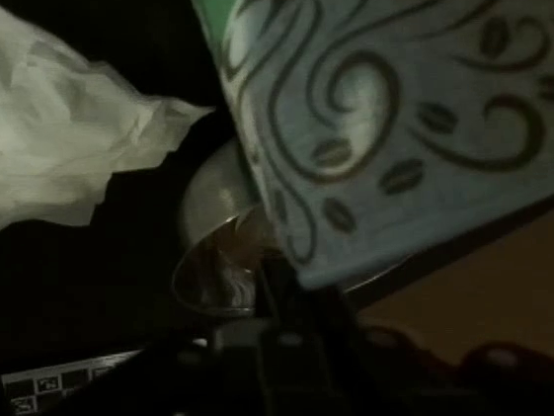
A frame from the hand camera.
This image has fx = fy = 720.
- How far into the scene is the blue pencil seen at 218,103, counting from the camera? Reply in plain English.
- I don't see a blue pencil.
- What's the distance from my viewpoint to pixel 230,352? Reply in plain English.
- The range from the camera to pixel 230,352 is 13.0 centimeters.
